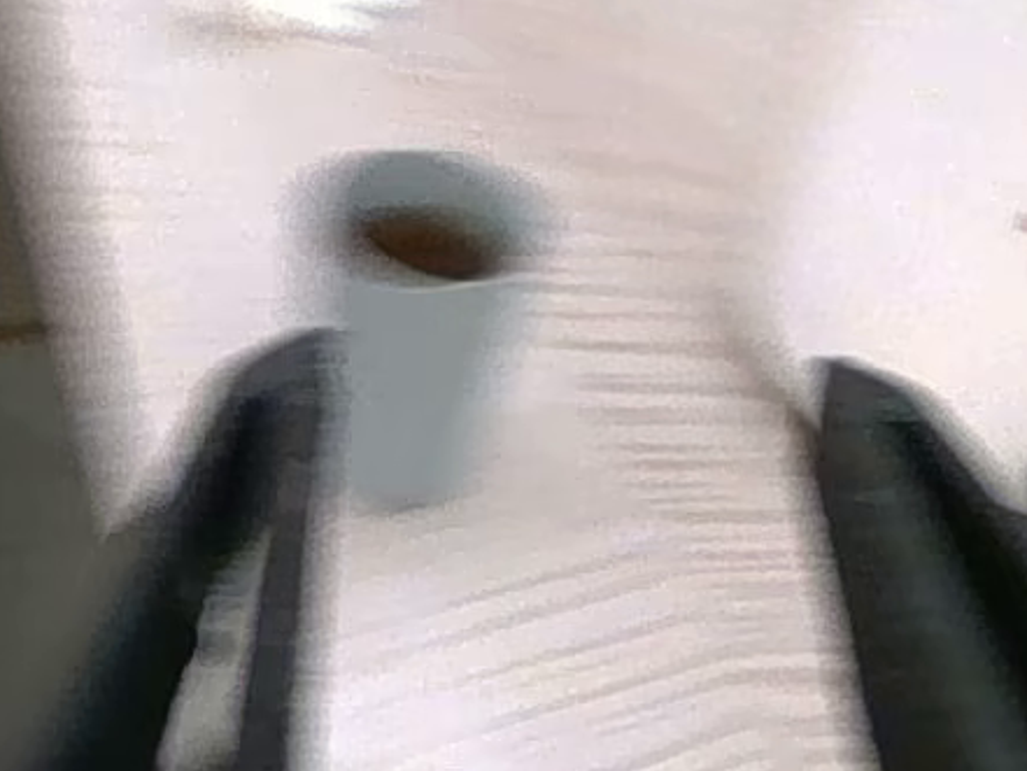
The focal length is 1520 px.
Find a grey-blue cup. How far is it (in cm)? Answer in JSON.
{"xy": [420, 322], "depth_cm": 49.2}
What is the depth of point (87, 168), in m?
0.68
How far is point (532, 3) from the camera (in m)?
0.86
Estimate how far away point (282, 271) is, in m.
0.64
